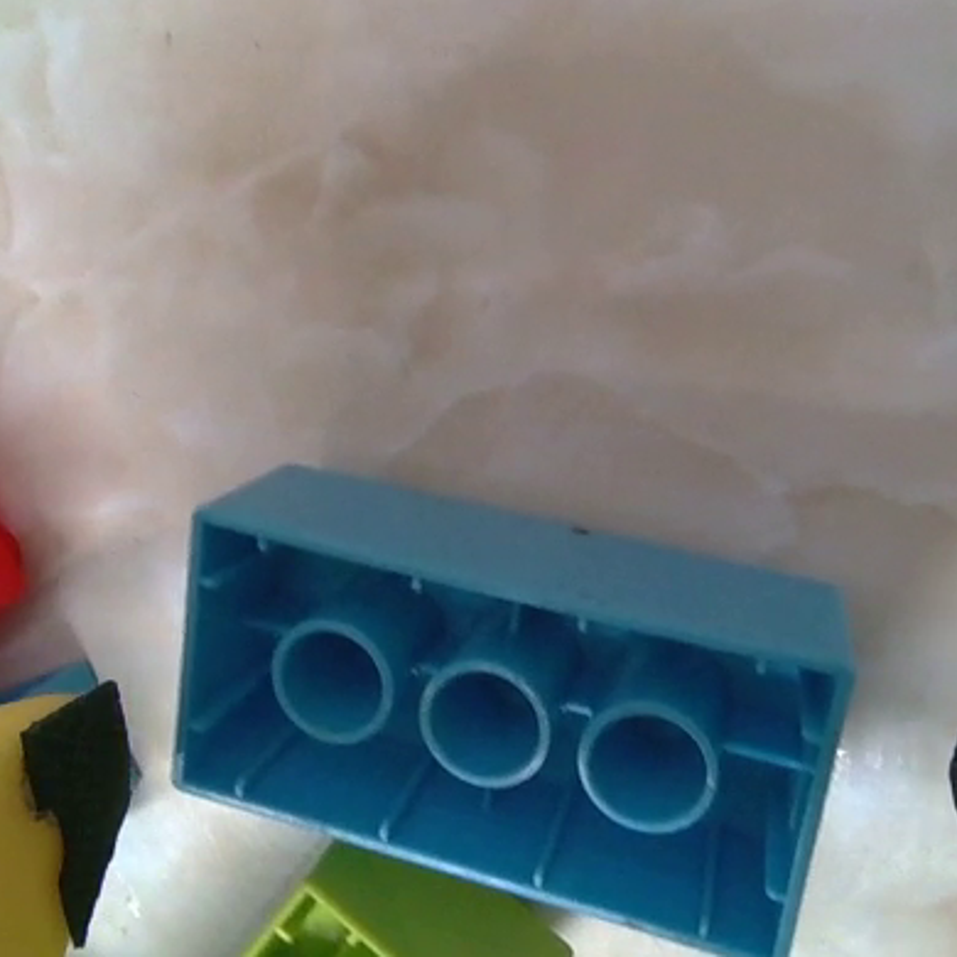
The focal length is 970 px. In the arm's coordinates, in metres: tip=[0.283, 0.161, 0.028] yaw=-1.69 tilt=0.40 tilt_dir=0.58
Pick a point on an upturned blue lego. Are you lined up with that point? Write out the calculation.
Upturned blue lego: pixel (511, 698)
Spot straight below the gripper: (541, 735)
Error right in the picture: about -0.005 m
Error up in the picture: about 0.000 m
Picture right, in the arm's axes = (cos(yaw), sin(yaw)) = (cos(-1.69), sin(-1.69)) = (-0.119, -0.993)
Picture up, in the arm's axes = (-sin(yaw), cos(yaw)) = (0.993, -0.119)
Move = error right * picture right + error up * picture up = -0.005 * (-0.119, -0.993) + 0.000 * (0.993, -0.119) = (0.001, 0.005) m
Target = tip + move = (0.283, 0.161) + (0.001, 0.005) = (0.284, 0.166) m
Distance to move = sqrt(0.001^2 + 0.005^2) = 0.005 m
Lined up (within 0.02 m)? 0.005 < 0.02, so yes
